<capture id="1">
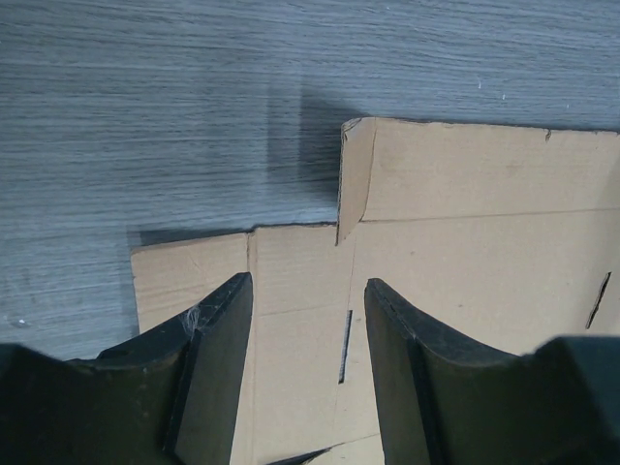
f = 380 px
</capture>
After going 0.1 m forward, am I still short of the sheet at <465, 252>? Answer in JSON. {"answer": false}
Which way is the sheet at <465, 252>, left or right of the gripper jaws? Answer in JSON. {"answer": "right"}
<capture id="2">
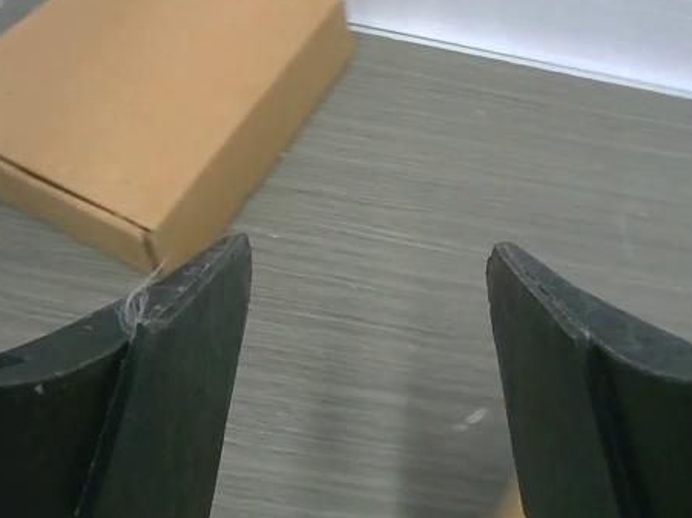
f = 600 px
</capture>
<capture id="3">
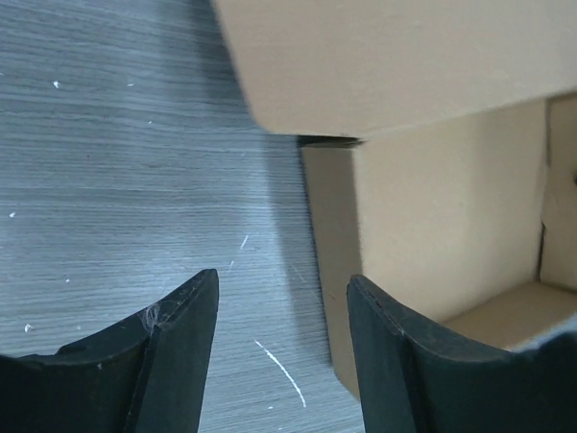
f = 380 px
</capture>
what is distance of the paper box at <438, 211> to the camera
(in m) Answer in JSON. {"answer_m": 0.309}
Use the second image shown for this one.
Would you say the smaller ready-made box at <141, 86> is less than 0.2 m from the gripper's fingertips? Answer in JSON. {"answer": false}
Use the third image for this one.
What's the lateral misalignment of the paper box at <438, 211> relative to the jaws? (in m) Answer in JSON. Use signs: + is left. {"left_m": -0.128}
